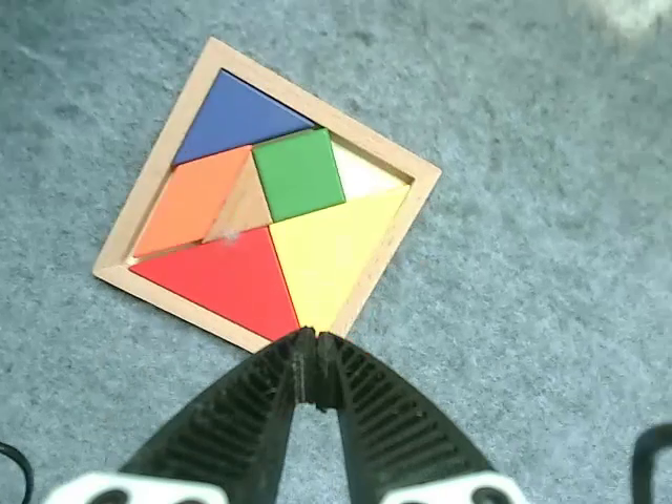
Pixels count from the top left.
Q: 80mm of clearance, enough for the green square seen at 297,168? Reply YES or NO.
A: YES
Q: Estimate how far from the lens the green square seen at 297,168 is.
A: Approx. 218mm
